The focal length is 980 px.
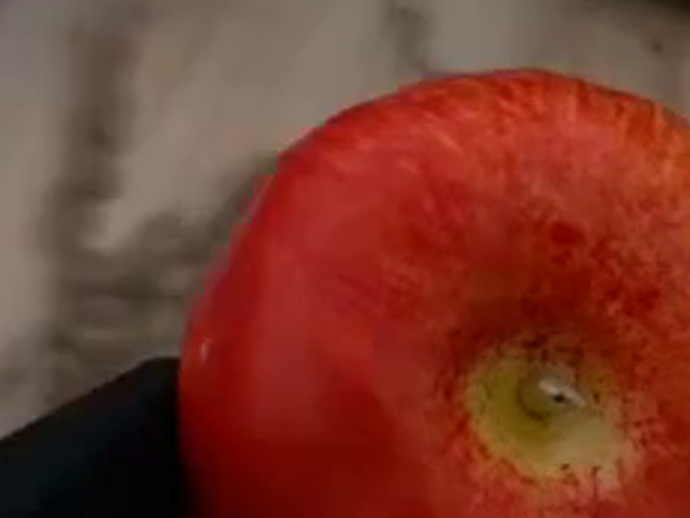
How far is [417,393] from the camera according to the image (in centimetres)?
8.8

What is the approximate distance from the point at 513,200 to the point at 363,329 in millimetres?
19

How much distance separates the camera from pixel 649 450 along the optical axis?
0.089m

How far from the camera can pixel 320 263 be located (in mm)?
91

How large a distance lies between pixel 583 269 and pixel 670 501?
2.3 cm

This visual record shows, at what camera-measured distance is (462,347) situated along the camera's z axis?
0.091 meters

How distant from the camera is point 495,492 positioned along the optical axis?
8.7 cm

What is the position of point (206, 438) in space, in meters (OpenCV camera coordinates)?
(-0.013, 0.017, 0.096)

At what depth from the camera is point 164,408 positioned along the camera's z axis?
97 mm

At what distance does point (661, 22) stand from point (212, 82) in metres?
0.267

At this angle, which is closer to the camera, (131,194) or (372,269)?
(372,269)

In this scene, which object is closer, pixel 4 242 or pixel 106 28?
pixel 106 28

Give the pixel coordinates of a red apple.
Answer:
(519,417)

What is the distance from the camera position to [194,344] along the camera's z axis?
0.328 feet

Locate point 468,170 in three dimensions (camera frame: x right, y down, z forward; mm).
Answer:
(12, -9, 93)

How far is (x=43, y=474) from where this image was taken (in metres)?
0.077

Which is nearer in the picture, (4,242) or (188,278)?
(188,278)

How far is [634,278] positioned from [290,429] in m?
0.035
